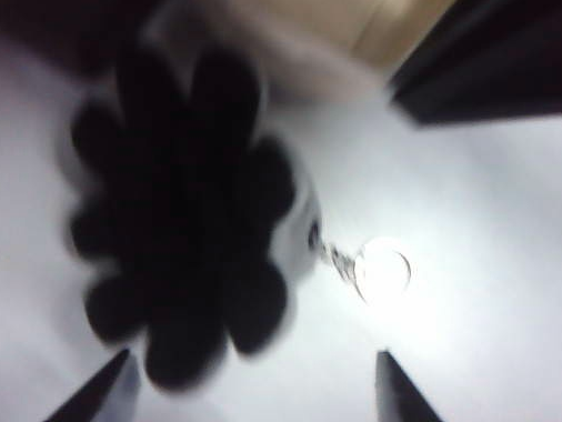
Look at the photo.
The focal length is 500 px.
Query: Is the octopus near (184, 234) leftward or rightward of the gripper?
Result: Left
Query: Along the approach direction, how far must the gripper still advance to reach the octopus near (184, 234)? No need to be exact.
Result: 4 centimetres
